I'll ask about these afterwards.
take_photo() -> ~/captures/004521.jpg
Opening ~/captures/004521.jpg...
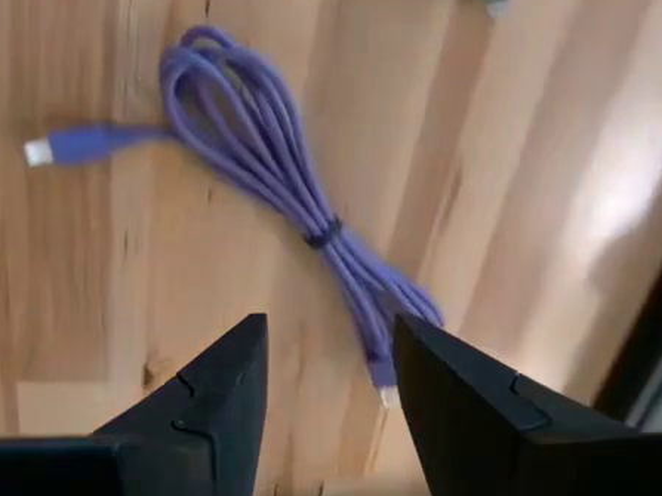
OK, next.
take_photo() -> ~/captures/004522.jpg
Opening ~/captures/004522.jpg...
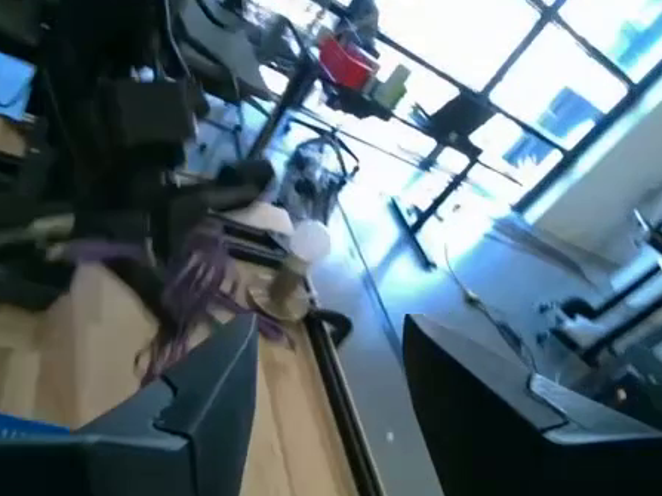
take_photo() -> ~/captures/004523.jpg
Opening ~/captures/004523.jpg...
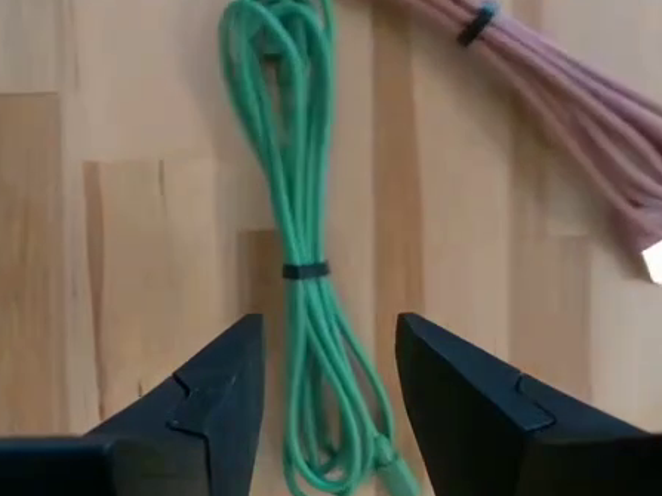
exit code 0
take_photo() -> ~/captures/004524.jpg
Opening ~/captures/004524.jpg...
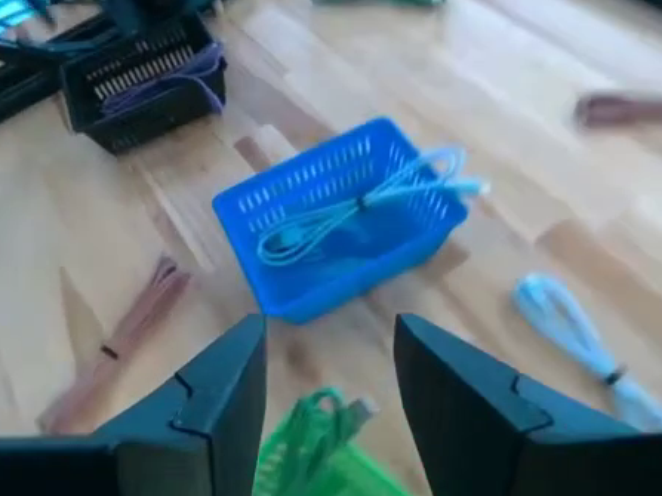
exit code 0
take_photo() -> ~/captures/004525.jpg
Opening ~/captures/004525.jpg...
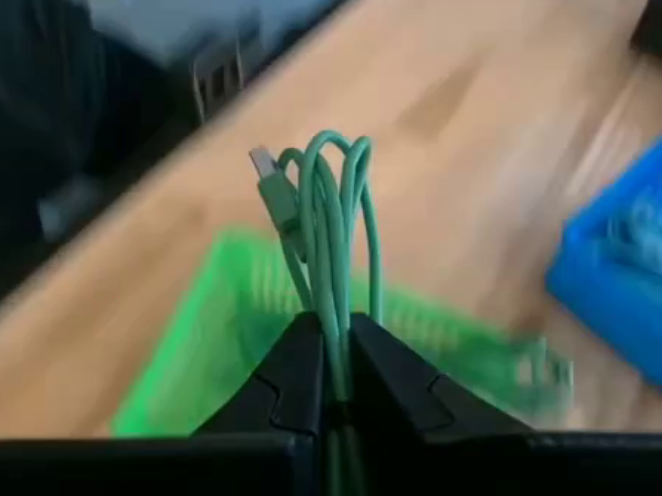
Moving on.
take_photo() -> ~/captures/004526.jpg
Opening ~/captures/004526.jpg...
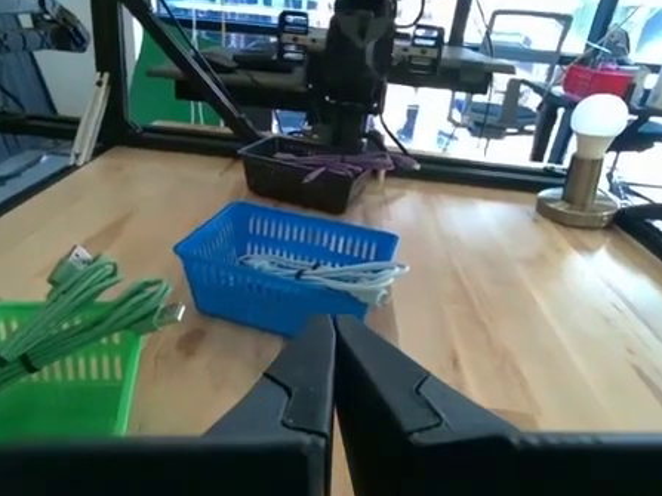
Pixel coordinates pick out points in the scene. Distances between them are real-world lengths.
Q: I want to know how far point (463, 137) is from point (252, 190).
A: around 307.3 cm
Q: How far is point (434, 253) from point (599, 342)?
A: around 17.5 cm
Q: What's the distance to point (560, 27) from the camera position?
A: around 300.6 cm
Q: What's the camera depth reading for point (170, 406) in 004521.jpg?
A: around 6.3 cm
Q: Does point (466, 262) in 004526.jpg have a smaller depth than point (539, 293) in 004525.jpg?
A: no
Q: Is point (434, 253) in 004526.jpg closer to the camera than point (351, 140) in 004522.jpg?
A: yes
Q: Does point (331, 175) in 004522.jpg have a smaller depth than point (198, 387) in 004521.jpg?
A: no
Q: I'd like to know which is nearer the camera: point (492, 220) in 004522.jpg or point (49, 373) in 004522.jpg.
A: point (49, 373) in 004522.jpg
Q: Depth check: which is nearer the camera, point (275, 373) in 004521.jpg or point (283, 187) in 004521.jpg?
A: point (283, 187) in 004521.jpg
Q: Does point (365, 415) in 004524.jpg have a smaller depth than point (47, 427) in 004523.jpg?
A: no
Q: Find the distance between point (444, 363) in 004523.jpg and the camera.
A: around 8.0 cm
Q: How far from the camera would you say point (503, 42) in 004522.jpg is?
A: around 429.7 cm
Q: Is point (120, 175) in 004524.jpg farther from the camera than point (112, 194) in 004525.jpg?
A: yes
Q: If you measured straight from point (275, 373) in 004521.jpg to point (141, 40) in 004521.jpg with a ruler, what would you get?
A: around 13.9 cm
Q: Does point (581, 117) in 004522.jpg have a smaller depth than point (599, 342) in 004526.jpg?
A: no
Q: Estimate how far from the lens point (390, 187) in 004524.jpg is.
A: around 36.0 cm
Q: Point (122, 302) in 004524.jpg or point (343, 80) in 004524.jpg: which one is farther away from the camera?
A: point (343, 80) in 004524.jpg
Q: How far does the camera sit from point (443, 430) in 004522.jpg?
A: around 8.6 cm
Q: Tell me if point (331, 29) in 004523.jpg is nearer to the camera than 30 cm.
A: yes
